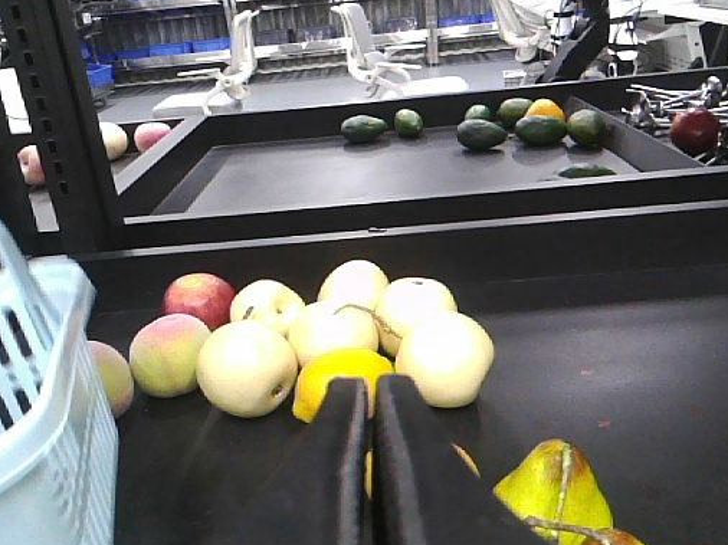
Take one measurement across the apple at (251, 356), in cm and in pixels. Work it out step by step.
Physical size ≈ 8.0 cm
Edge pixels: (224, 411), (267, 326)
Size in the image = √((267 - 224)² + (411 - 326)²) = 95 px
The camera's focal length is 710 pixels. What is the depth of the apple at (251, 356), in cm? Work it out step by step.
Distance from the camera = focal length × physical size / size in the image = 710 × 8.0 / 95 = 59.8 cm
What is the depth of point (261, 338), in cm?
61.4
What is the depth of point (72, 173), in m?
0.837
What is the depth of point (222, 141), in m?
1.627
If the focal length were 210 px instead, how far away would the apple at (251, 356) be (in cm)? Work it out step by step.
Distance from the camera = focal length × physical size / size in the image = 210 × 8.0 / 95 = 17.7 cm
